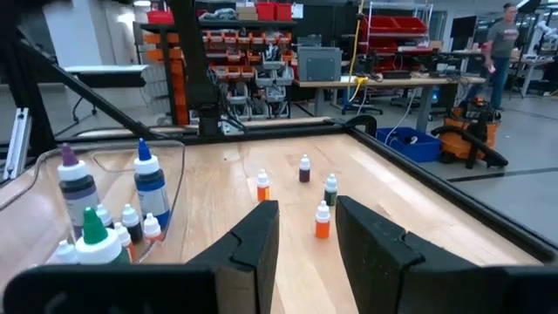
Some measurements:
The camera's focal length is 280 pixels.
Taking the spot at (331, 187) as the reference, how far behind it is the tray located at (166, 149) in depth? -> Around 0.7 feet deeper.
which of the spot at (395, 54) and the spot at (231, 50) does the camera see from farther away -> The more distant is the spot at (395, 54).
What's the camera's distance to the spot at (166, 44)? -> It's 7.4 feet away.
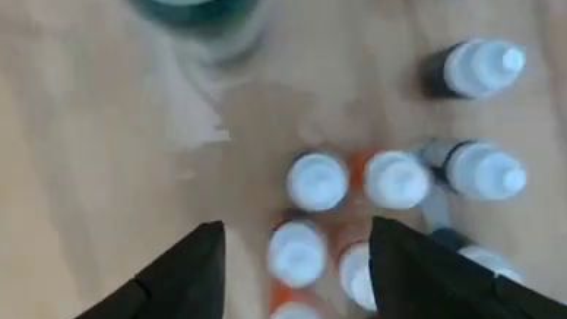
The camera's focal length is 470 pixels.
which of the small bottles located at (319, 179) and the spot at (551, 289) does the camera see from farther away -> The more distant is the spot at (551, 289).
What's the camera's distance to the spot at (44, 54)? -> It's 0.6 feet away.
